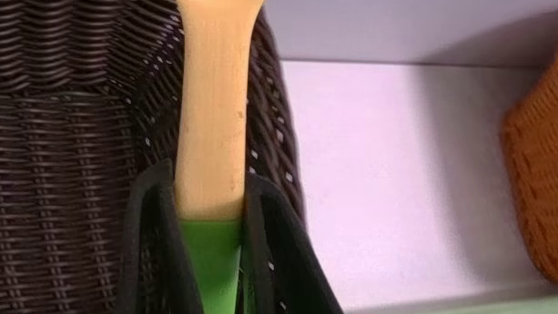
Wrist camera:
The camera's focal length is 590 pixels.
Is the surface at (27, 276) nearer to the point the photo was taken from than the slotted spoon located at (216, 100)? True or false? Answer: false
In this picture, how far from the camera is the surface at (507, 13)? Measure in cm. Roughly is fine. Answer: 40 centimetres
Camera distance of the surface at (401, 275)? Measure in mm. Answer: 384 millimetres
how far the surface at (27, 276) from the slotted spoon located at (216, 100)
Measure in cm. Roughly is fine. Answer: 20 centimetres
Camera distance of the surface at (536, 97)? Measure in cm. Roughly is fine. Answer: 41 centimetres
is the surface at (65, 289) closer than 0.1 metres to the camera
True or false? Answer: false
